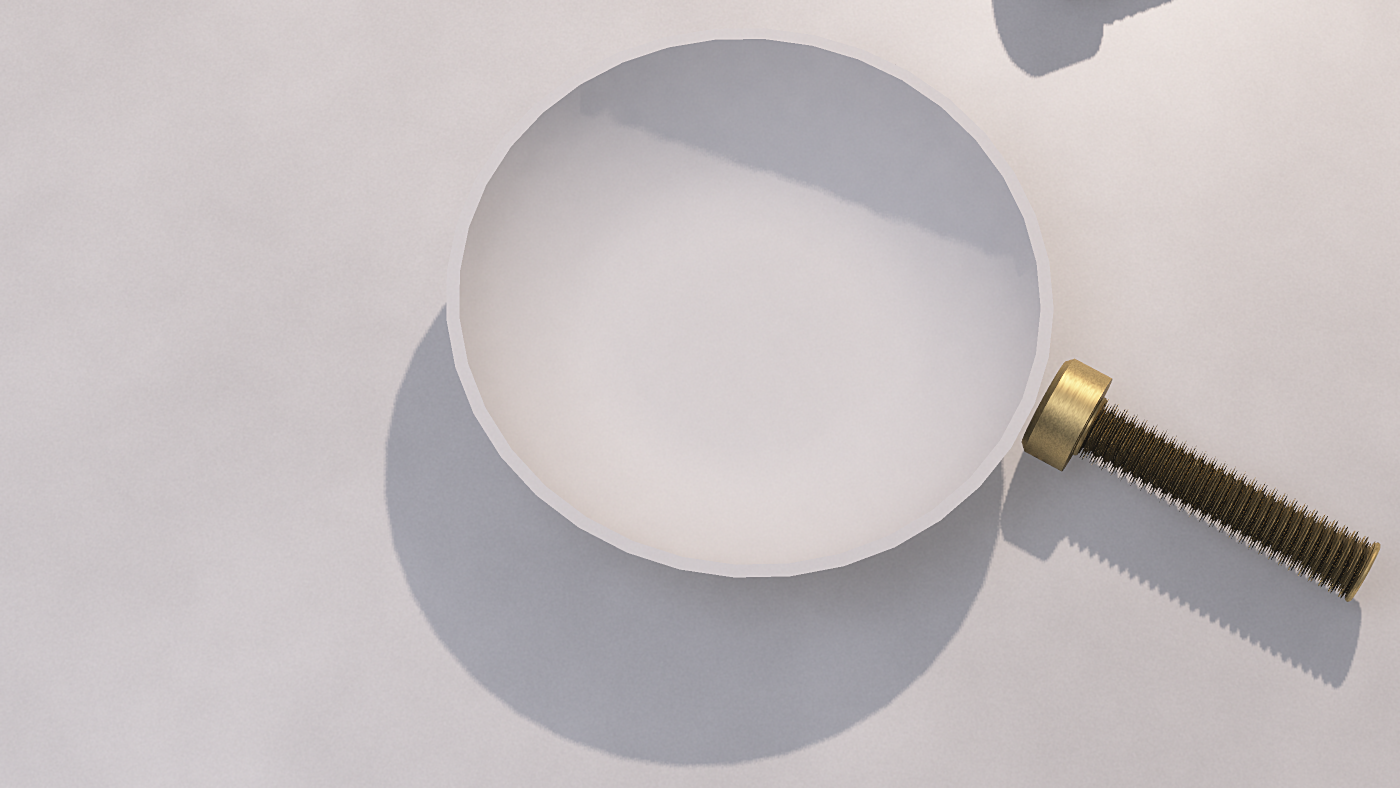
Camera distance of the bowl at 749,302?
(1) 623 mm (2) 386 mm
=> 1
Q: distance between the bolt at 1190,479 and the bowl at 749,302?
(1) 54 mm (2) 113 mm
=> 2
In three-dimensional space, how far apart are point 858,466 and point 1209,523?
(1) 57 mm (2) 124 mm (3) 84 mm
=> 3
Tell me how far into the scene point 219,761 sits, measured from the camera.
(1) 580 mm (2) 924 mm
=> 1
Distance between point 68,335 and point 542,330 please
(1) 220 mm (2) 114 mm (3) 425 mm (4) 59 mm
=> 2
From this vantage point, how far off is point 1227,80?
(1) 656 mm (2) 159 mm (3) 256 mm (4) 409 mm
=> 1
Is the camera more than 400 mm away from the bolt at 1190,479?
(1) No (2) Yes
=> 2
